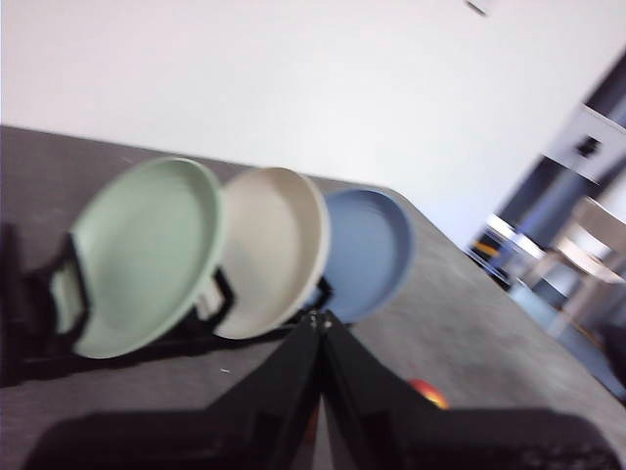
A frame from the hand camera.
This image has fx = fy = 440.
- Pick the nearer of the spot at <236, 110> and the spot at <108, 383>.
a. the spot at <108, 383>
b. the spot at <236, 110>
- a
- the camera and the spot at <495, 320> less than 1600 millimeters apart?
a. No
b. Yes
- b
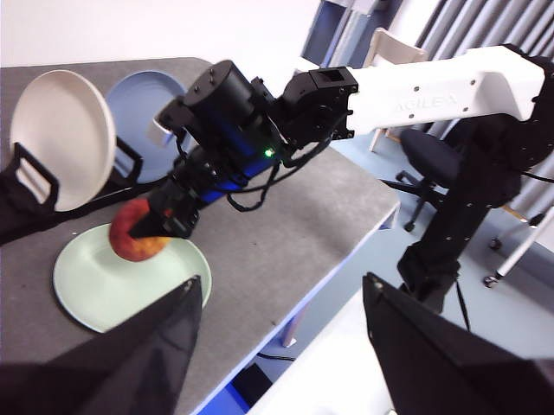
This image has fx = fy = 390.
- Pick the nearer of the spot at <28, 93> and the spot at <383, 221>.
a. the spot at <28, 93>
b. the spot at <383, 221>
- a
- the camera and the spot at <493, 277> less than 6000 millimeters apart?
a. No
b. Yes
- b
